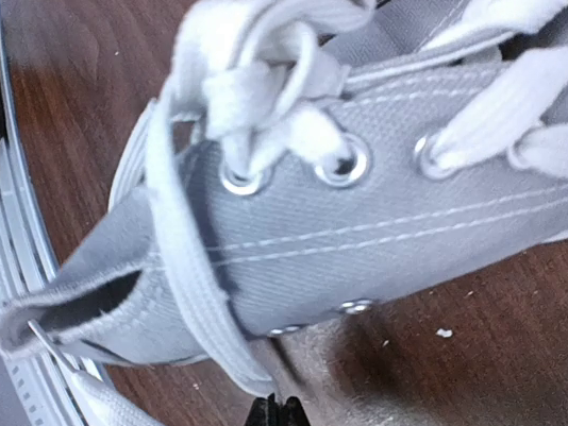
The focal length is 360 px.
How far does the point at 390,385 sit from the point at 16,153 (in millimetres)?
270

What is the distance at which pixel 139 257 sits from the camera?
67 mm

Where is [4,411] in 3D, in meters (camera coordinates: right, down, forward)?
(-0.250, 0.178, 0.220)

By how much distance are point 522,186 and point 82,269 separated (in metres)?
0.091

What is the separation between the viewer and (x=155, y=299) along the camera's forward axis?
0.068 meters

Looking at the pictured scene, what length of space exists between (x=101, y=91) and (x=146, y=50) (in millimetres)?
36

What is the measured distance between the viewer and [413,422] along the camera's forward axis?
0.104m

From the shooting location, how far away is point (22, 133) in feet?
0.679

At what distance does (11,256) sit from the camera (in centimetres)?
20.6

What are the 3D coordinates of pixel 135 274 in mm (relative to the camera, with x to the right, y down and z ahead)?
(-31, 13, 71)

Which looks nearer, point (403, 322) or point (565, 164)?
point (565, 164)

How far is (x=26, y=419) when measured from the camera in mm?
203

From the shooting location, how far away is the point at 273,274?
0.063 metres

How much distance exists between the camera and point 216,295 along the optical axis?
6.2 centimetres

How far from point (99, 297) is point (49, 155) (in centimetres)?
16.2

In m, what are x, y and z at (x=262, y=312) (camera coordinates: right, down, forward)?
(-0.004, 0.019, 0.068)

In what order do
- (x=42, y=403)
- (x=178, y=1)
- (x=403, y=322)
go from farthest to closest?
(x=42, y=403) → (x=178, y=1) → (x=403, y=322)

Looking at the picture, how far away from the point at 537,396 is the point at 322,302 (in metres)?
0.091

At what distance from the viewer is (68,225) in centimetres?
17.7

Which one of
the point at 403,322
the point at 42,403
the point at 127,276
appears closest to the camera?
the point at 127,276

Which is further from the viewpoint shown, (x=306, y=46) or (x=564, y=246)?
(x=564, y=246)

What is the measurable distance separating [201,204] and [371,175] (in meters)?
0.028

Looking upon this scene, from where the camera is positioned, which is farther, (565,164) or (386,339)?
(386,339)
